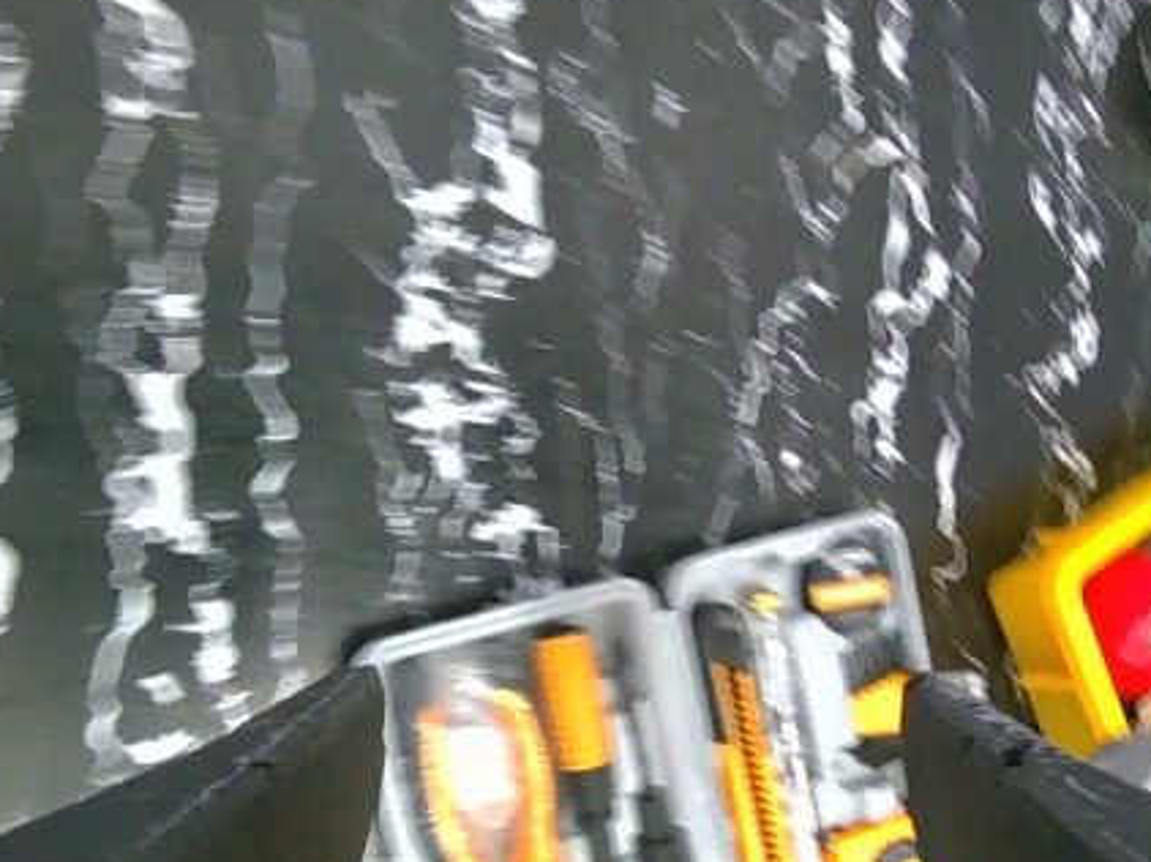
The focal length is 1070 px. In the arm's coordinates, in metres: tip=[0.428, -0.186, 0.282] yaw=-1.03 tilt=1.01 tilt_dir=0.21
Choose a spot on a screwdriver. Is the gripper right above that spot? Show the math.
Screwdriver: at (571, 683)
Where the gripper would land: (302, 650)
Offset right in the image: about 0.096 m
Offset up in the image: about -0.012 m
Image right, in the arm's axes = (cos(yaw), sin(yaw)) = (cos(-1.03), sin(-1.03)) = (0.515, -0.857)
Image up, in the arm's axes = (-sin(yaw), cos(yaw)) = (0.857, 0.515)
Move = offset right * image right + offset up * image up = 0.096 * (0.515, -0.857) + (-0.012) * (0.857, 0.515) = (0.039, -0.088) m
New position = tip + move = (0.428, -0.186) + (0.039, -0.088) = (0.467, -0.274) m
Length of the move = sqrt(0.039^2 + (-0.088)^2) = 0.096 m
Lined up (within 0.02 m)? 0.096 >= 0.02, so no
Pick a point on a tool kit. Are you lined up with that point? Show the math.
Tool kit: at (636, 778)
Where the gripper would land: (302, 650)
Offset right in the image: about 0.128 m
Offset up in the image: about -0.050 m
Image right, in the arm's axes = (cos(yaw), sin(yaw)) = (cos(-1.03), sin(-1.03)) = (0.515, -0.857)
Image up, in the arm's axes = (-sin(yaw), cos(yaw)) = (0.857, 0.515)
Move = offset right * image right + offset up * image up = 0.128 * (0.515, -0.857) + (-0.050) * (0.857, 0.515) = (0.023, -0.135) m
New position = tip + move = (0.428, -0.186) + (0.023, -0.135) = (0.451, -0.321) m
Length of the move = sqrt(0.023^2 + (-0.135)^2) = 0.137 m
Lined up (within 0.02 m)? 0.137 >= 0.02, so no
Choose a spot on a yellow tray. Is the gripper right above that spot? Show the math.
Yellow tray: at (1037, 590)
Where the gripper would land: (302, 650)
Offset right in the image: about 0.329 m
Offset up in the image: about 0.030 m
Image right, in the arm's axes = (cos(yaw), sin(yaw)) = (cos(-1.03), sin(-1.03)) = (0.515, -0.857)
Image up, in the arm's axes = (-sin(yaw), cos(yaw)) = (0.857, 0.515)
Move = offset right * image right + offset up * image up = 0.329 * (0.515, -0.857) + 0.030 * (0.857, 0.515) = (0.195, -0.267) m
New position = tip + move = (0.428, -0.186) + (0.195, -0.267) = (0.623, -0.453) m
Length of the move = sqrt(0.195^2 + (-0.267)^2) = 0.331 m
Lined up (within 0.02 m)? 0.331 >= 0.02, so no
